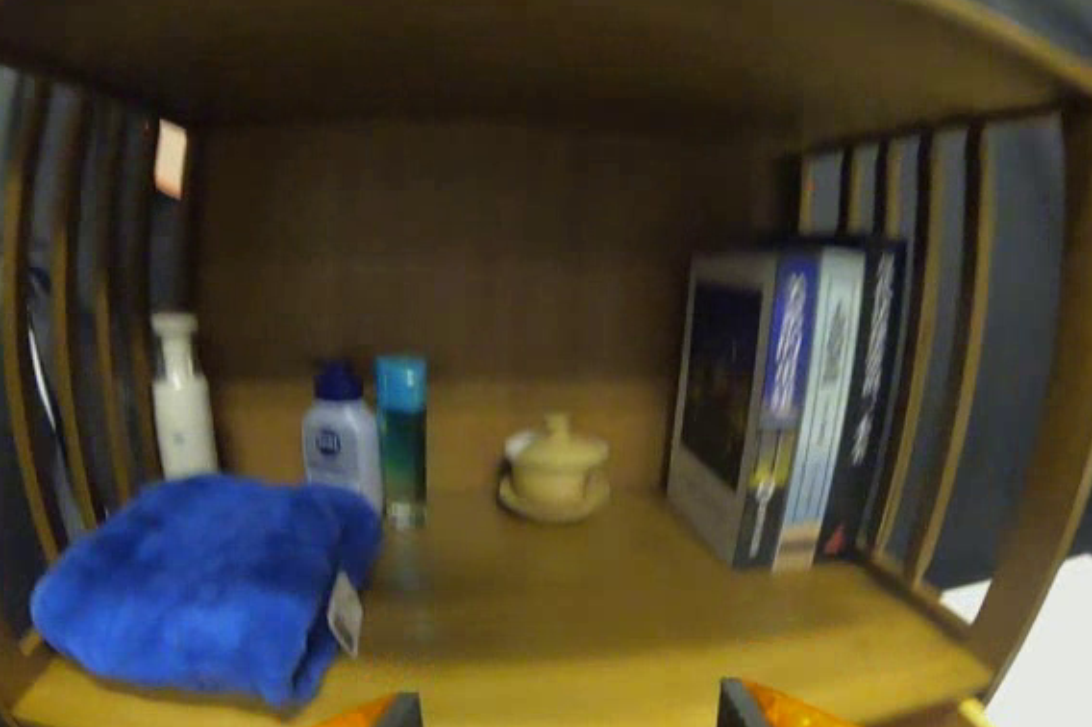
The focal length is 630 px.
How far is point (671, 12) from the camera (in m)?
0.24
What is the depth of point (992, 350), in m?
1.05
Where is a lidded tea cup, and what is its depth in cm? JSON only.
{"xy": [556, 468], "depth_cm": 47.7}
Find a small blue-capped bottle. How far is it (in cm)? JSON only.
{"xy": [339, 435], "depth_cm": 44.7}
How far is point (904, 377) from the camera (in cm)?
39.3
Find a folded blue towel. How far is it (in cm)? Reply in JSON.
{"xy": [206, 585], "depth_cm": 26.5}
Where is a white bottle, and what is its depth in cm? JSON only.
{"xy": [183, 397], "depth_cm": 39.3}
